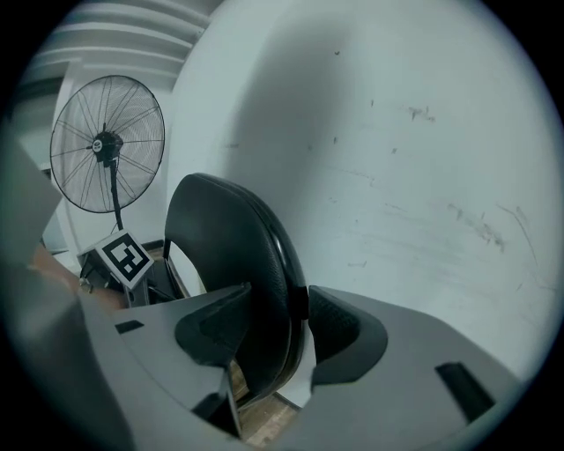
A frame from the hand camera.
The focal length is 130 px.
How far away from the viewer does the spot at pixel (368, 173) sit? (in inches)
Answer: about 4.5 in
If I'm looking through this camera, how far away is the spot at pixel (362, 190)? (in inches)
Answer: about 4.7 in
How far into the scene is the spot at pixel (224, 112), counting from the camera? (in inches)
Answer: about 8.9 in
